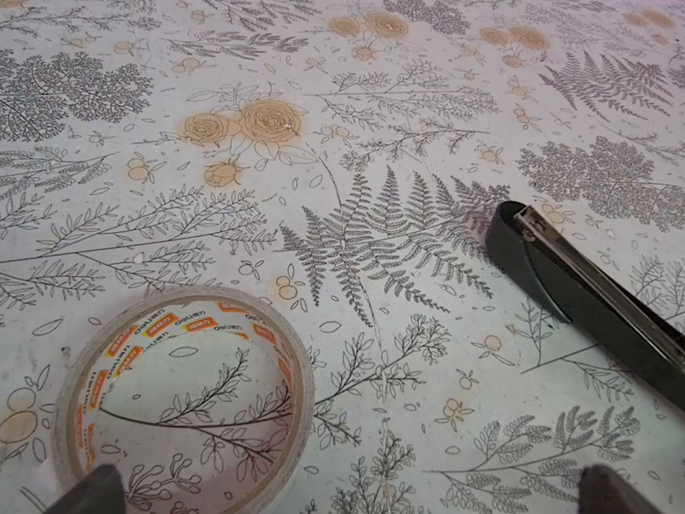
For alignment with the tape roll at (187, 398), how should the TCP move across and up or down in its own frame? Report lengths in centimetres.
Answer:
You'd move 6.8cm to the left and 6.1cm down.
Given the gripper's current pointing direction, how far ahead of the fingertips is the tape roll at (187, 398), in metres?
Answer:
The tape roll at (187, 398): 0.083m.
